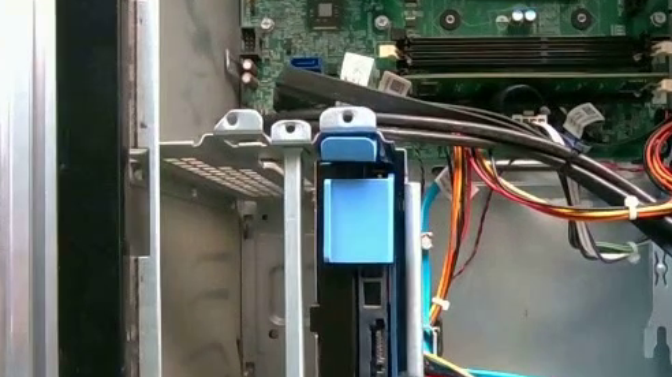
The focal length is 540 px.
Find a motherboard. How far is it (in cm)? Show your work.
Pixel: (500, 19)
Opposite edges: (242, 43), (669, 43)
Span in the image = 669 - 242 = 427 px
Real span ≈ 23.4 cm
Distance = focal length × real span / span in the image = 540 × 23.4 / 427 = 29.6 cm
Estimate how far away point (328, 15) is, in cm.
30.8
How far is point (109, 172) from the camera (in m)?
0.151
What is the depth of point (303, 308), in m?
0.173
